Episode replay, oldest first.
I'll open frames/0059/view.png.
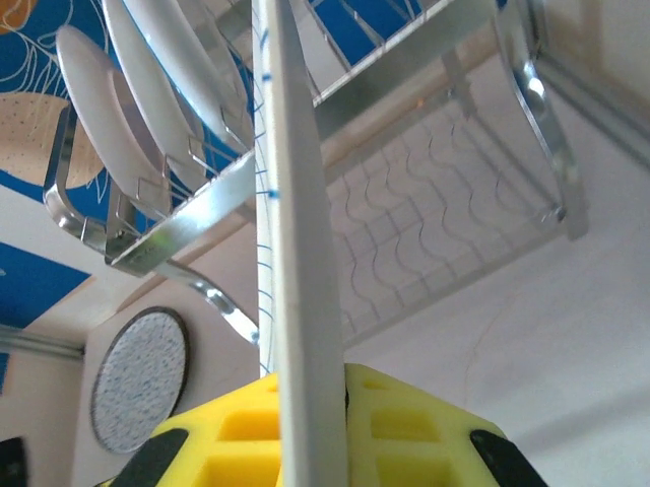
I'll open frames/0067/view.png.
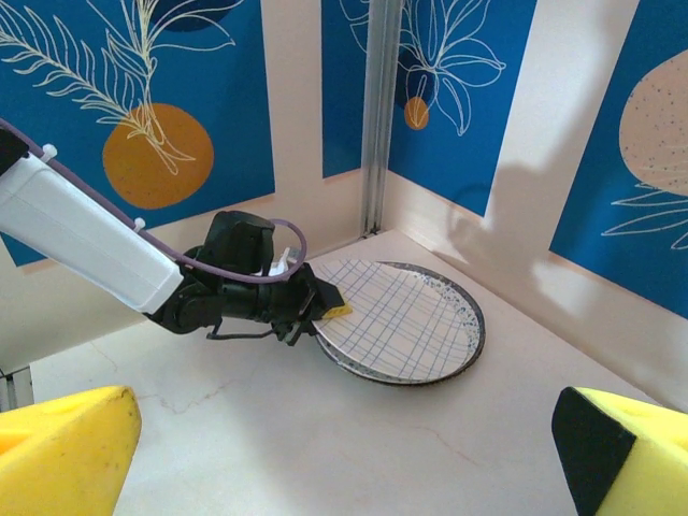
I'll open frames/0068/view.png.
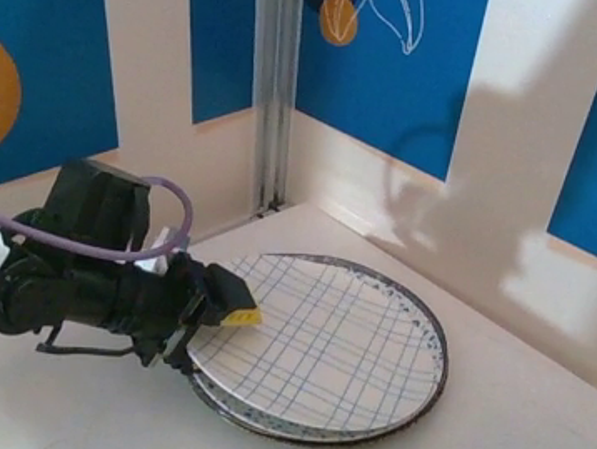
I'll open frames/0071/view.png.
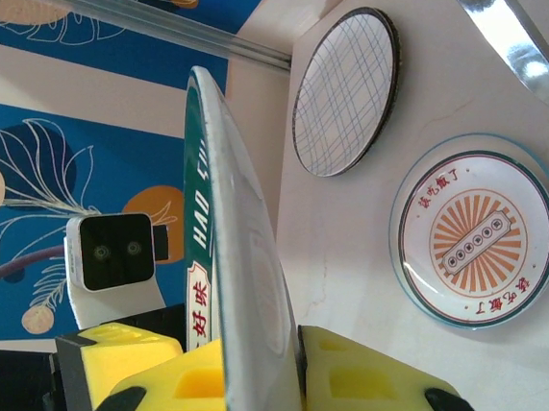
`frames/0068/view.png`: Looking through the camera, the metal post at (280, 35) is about 84.6 cm away.
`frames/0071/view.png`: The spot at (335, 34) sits 64.0 cm from the camera.
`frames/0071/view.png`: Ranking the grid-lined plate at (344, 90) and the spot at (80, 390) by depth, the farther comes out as the grid-lined plate at (344, 90).
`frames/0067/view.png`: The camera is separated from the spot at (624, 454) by 7.3 cm.
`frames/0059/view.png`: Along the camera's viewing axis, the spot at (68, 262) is 78.8 cm out.
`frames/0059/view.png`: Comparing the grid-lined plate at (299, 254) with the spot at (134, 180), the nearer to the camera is the grid-lined plate at (299, 254).
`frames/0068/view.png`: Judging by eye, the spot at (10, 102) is 65.7 cm from the camera.
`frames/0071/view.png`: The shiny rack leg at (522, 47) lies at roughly 21.0 cm from the camera.
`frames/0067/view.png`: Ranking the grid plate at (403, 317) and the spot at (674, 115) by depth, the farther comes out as the grid plate at (403, 317).
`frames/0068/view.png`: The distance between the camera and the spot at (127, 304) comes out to 48.6 cm.
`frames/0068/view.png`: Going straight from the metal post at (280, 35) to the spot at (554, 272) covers 43.1 cm.
